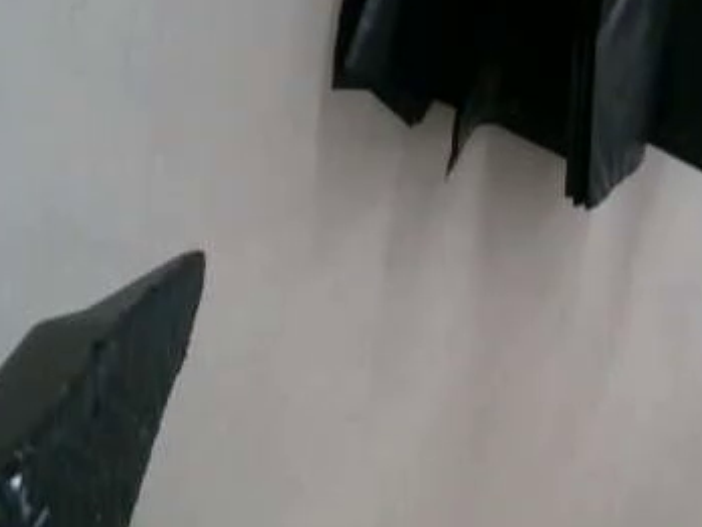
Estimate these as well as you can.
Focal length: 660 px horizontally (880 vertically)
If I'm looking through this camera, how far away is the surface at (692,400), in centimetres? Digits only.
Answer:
61.0
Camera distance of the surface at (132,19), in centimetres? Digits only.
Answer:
36.3
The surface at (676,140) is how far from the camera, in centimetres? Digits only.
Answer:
44.5
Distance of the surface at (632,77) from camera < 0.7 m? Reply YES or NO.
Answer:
YES
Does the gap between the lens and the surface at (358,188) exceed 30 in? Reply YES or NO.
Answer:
NO
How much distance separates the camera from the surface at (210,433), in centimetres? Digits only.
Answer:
47.1
